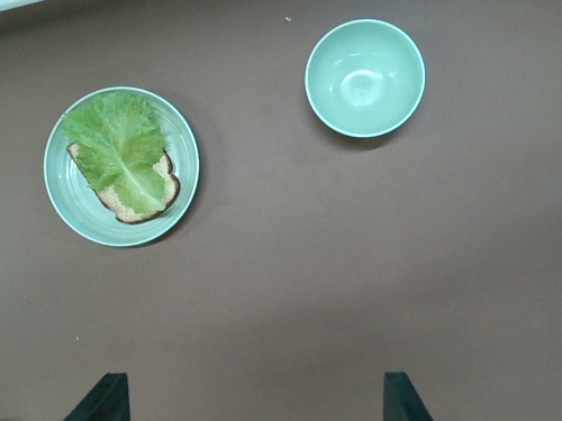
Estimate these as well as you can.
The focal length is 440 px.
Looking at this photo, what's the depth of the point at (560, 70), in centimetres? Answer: 53.0
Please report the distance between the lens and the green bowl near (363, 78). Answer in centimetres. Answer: 53.5
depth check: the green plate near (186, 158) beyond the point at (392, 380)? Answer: yes
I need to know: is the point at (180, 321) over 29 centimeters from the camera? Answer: yes
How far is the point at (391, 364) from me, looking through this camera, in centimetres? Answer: 53.7
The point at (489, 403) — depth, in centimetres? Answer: 52.6
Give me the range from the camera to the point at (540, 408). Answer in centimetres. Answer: 52.2
